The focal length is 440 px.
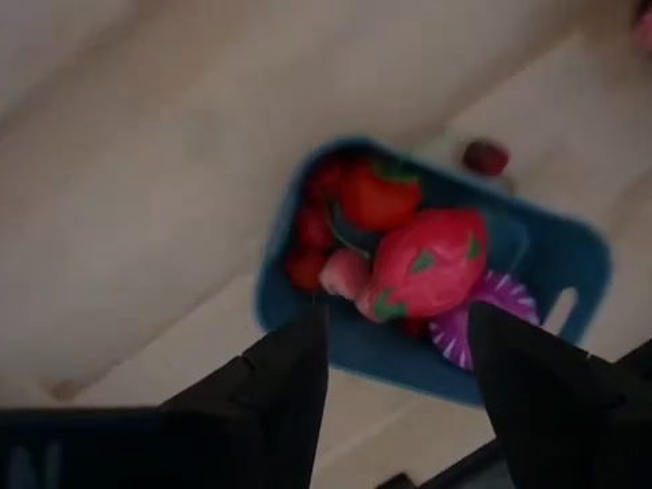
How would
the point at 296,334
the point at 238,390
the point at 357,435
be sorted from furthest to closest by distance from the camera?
the point at 357,435 > the point at 296,334 > the point at 238,390

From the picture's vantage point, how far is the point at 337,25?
0.727 feet

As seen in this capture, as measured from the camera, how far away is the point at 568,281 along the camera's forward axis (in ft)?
0.72

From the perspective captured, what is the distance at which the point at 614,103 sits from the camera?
232mm

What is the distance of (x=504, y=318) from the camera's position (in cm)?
8.9

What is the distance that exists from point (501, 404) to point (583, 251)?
0.508 ft

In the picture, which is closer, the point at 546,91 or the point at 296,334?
the point at 296,334

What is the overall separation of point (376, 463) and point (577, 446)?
0.885 feet

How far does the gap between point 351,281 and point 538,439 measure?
0.16 meters

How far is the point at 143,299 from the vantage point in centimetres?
26.4

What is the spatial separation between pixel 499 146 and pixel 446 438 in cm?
19.6

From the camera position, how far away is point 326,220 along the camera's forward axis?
222 mm

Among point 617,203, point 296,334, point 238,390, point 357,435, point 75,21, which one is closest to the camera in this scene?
point 238,390

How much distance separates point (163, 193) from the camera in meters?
0.25

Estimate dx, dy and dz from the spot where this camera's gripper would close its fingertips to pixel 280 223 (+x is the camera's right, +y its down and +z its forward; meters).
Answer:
(-0.038, -0.029, 0.087)

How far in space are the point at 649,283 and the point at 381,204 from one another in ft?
0.63

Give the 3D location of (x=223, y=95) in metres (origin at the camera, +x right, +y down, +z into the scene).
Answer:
(-0.052, -0.077, 0.231)

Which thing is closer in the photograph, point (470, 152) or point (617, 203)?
point (470, 152)

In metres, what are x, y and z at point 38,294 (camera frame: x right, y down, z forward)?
(-0.164, 0.029, 0.263)

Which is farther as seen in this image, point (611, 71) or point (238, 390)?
point (611, 71)

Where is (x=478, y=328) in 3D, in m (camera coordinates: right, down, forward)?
(0.034, 0.019, 0.095)

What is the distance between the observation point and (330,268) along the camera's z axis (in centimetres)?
23.0

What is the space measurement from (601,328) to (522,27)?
7.51 inches

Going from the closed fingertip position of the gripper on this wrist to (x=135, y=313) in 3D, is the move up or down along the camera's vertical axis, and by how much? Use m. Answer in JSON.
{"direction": "down", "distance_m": 0.020}

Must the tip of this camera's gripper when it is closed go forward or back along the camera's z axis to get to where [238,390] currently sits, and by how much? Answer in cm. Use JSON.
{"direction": "back", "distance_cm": 4.5}

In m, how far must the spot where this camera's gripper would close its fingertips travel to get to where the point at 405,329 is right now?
0.14

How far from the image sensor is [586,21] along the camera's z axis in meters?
0.22
